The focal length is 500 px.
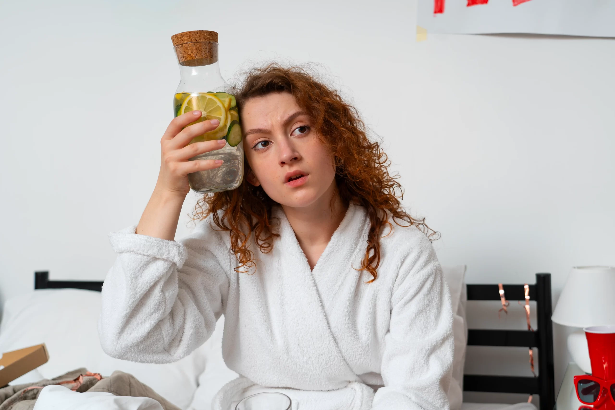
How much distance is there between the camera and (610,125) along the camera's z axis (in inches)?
65.8

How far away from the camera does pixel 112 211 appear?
2.15 m

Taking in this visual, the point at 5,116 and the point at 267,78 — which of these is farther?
the point at 5,116

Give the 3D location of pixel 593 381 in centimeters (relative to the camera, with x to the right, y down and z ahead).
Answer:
(71, 44, 125)

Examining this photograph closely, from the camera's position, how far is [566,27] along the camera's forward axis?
1655 mm

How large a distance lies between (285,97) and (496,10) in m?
1.01

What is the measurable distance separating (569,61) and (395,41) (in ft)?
1.92

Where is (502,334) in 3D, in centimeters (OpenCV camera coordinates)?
(66, 44, 170)

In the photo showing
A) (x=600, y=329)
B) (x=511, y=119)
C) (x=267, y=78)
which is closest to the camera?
(x=267, y=78)

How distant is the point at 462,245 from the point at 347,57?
80 centimetres

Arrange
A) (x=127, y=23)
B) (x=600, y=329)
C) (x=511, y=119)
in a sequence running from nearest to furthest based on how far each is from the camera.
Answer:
(x=600, y=329)
(x=511, y=119)
(x=127, y=23)

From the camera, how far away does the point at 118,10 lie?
2090 millimetres

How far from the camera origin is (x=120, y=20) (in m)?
2.09

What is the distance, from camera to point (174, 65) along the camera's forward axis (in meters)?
2.06

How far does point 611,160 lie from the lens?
1.67 meters

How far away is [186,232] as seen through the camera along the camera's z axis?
6.69 ft

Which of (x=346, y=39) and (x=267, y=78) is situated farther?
(x=346, y=39)

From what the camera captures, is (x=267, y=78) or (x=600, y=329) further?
(x=600, y=329)

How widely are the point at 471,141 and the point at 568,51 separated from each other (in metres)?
0.42

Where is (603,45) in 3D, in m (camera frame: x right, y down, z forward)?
(0.98, -0.53, 1.66)

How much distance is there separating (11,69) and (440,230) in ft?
6.36

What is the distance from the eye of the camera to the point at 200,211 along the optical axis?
1.59 meters

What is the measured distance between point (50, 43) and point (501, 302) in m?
2.10
